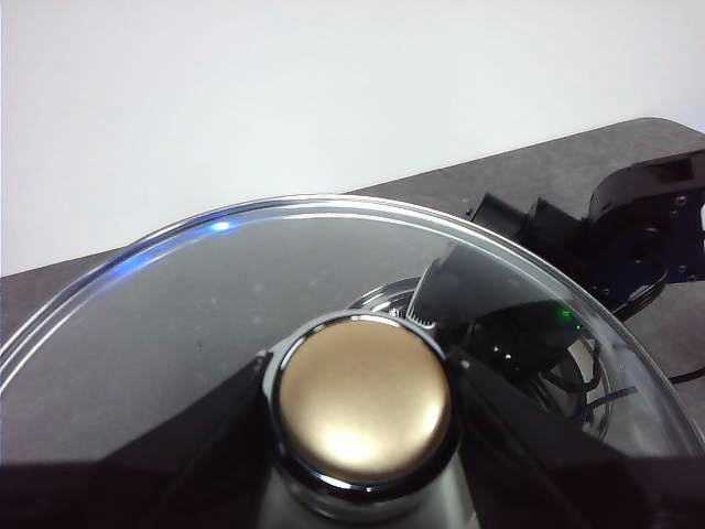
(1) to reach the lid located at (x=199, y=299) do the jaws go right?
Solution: no
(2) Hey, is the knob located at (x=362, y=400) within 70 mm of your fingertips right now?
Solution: yes
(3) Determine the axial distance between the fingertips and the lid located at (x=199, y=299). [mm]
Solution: 61 mm
